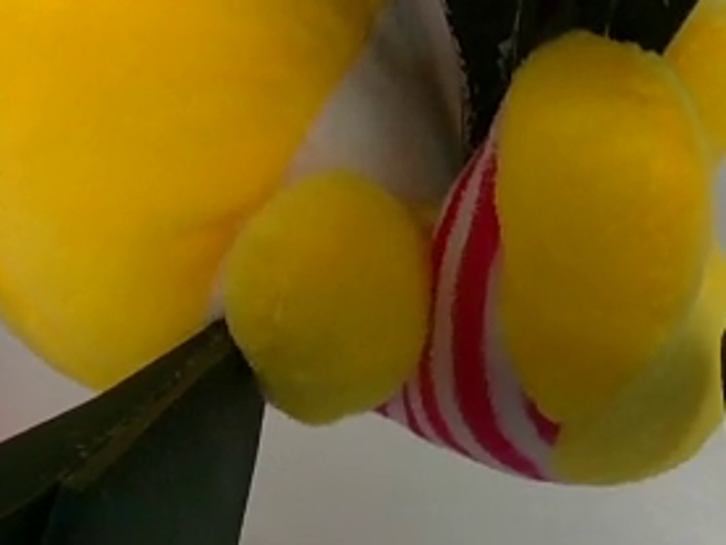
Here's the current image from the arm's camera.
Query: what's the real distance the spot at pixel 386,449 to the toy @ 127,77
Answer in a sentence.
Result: It comes to 30.9 centimeters.
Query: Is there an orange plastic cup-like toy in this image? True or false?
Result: False.
